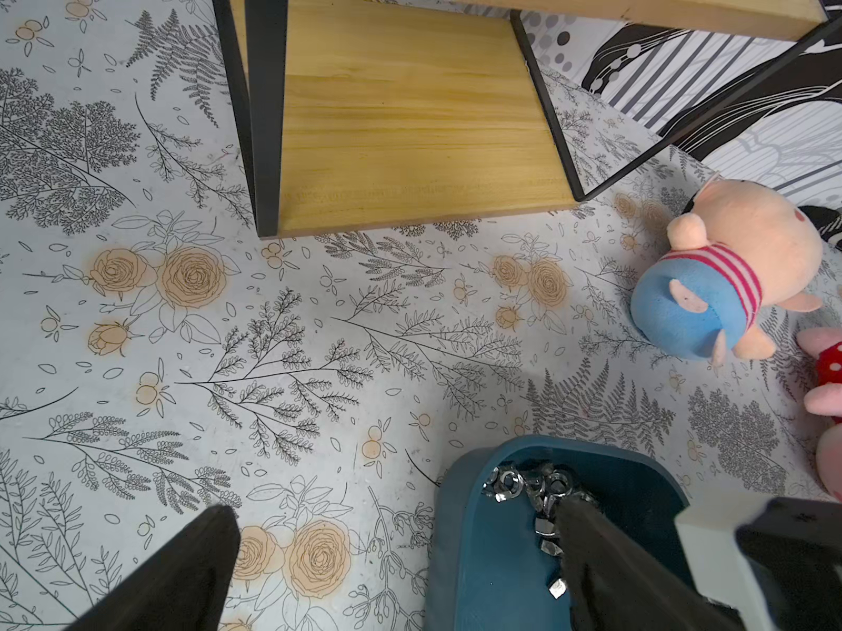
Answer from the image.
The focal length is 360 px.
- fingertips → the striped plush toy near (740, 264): 0.37 m
